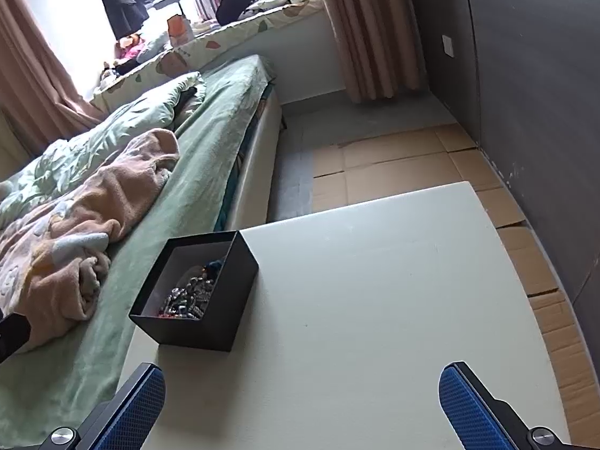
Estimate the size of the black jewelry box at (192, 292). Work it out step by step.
True size ≈ 13.1 cm
Endpoints: (175, 345), (213, 232)
Size in pixels = √((213 - 175)² + (345 - 232)²) = 119 px
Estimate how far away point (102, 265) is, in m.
0.475
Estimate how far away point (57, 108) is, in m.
1.426
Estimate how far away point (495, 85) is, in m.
0.751
